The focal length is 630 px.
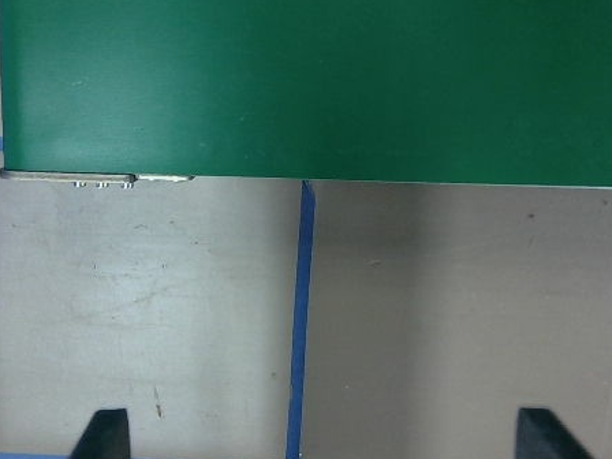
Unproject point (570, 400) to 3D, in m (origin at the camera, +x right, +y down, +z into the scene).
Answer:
(0.199, 0.129, 0.494)

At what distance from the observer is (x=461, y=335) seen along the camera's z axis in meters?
0.478

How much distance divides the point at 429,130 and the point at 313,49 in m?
0.083

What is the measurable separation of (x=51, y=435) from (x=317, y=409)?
201 mm

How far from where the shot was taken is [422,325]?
47.5 centimetres

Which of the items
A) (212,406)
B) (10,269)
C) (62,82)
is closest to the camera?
(62,82)

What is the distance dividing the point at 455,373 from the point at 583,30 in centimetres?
25.5

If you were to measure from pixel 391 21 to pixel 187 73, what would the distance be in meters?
0.121

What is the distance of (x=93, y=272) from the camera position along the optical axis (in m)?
0.452

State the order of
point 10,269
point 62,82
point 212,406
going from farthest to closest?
point 212,406 > point 10,269 > point 62,82

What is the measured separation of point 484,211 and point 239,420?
0.237m

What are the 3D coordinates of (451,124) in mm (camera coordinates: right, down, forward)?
(86, -62, 375)

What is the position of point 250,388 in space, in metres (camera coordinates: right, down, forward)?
(-0.041, 0.118, 0.477)

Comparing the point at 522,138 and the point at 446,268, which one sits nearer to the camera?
the point at 522,138

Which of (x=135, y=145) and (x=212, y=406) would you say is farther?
(x=212, y=406)

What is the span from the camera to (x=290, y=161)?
0.373m

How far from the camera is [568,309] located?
478 mm

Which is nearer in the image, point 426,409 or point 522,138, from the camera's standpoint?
point 522,138

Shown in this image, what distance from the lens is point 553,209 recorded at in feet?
1.514

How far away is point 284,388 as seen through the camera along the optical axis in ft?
1.571

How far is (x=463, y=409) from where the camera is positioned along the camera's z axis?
1.608ft

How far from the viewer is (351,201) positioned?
0.452m

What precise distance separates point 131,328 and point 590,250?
1.110 ft
